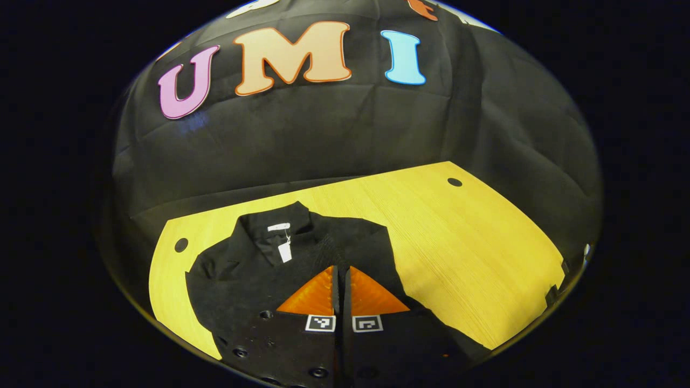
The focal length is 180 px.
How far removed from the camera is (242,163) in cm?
46.8

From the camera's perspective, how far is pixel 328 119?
1.532 ft

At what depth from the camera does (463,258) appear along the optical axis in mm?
246

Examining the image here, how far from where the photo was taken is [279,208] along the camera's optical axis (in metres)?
0.37

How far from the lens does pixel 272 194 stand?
565mm

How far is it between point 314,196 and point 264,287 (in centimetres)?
27.8

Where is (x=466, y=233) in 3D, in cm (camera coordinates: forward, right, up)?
(29.5, 26.2, -9.2)

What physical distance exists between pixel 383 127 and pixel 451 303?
1.864 ft

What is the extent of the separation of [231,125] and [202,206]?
0.37m

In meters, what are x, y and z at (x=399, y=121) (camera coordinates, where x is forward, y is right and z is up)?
(0.502, 0.181, 0.284)

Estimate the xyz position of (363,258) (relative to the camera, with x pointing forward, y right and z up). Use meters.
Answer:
(0.256, 0.029, -0.113)

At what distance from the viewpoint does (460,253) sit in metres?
0.26

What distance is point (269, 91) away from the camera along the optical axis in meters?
0.35

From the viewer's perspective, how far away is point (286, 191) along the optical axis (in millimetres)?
573

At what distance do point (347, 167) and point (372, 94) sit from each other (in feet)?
0.99

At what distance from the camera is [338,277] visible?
0.12 m

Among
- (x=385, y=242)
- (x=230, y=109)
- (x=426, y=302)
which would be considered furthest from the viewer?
(x=230, y=109)

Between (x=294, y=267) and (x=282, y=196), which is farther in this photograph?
(x=282, y=196)

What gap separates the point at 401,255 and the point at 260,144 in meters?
0.50

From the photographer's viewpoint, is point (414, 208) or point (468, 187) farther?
point (468, 187)

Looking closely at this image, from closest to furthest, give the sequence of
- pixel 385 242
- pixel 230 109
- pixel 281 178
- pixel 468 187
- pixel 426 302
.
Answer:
pixel 426 302, pixel 385 242, pixel 230 109, pixel 468 187, pixel 281 178

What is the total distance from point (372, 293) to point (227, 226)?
381 mm

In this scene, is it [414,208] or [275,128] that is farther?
[275,128]
